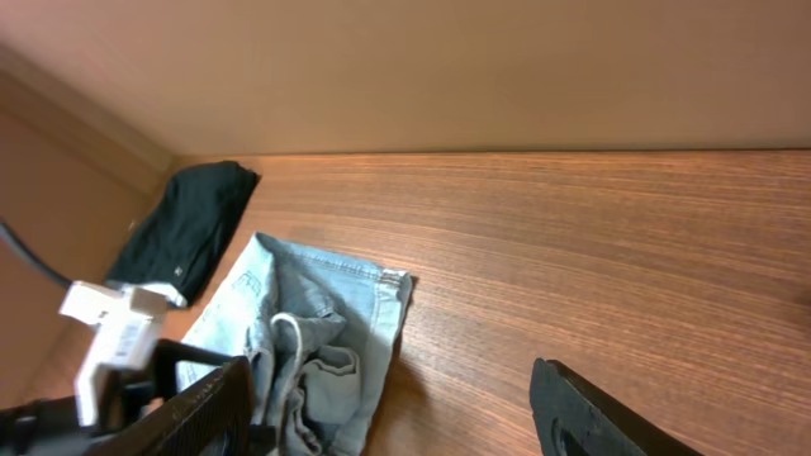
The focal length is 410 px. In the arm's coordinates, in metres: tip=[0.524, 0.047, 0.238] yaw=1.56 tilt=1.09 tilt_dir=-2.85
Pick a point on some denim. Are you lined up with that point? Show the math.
Denim: pixel (317, 290)
Where the gripper would land, going straight down: (583, 455)
Error right in the image ≈ -0.250 m
Error up in the image ≈ 0.172 m
Image right, in the arm's axes = (cos(yaw), sin(yaw)) = (cos(1.56), sin(1.56)) = (0.011, 1.000)
Image up, in the arm's axes = (-sin(yaw), cos(yaw)) = (-1.000, 0.011)
Move = error right * image right + error up * image up = -0.250 * (0.011, 1.000) + 0.172 * (-1.000, 0.011) = (-0.175, -0.248) m
Target = tip + move = (0.524, 0.047) + (-0.175, -0.248) = (0.349, -0.201) m
Length of the move = sqrt((-0.175)^2 + (-0.248)^2) = 0.304 m
Lined up (within 0.02 m)? 0.304 >= 0.02, so no
